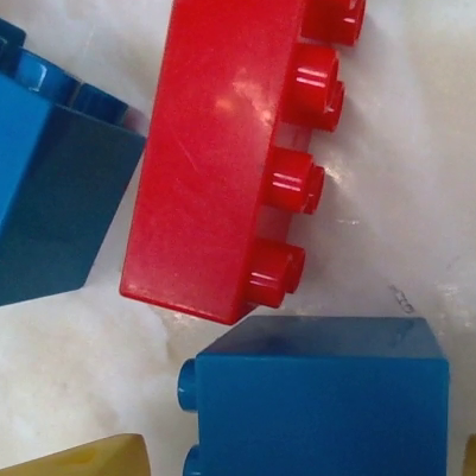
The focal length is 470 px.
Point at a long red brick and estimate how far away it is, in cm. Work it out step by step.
Location: (233, 147)
Endpoints: (150, 131), (313, 161)
Size in the image = √((313 − 150)² + (161 − 131)²) = 166 px
Actual size ≈ 2.5 cm
Distance = focal length × actual size ÷ size in the image = 470 × 2.5 ÷ 166 = 7.1 cm
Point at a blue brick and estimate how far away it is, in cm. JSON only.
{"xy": [322, 438], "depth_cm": 7.0}
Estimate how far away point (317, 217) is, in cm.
9.8
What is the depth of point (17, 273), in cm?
8.3
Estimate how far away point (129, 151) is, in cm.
9.7
